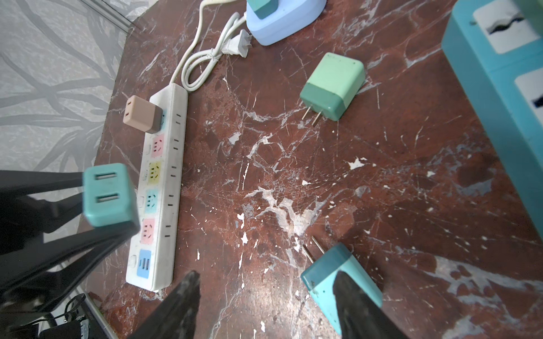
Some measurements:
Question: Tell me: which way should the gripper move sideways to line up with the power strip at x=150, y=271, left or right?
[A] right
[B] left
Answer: [B] left

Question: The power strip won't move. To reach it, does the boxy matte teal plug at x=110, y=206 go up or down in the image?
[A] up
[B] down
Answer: [B] down

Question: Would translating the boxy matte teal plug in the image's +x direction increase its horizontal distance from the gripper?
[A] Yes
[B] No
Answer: [B] No

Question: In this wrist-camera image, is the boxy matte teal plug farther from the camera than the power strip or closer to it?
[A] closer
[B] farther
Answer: [A] closer

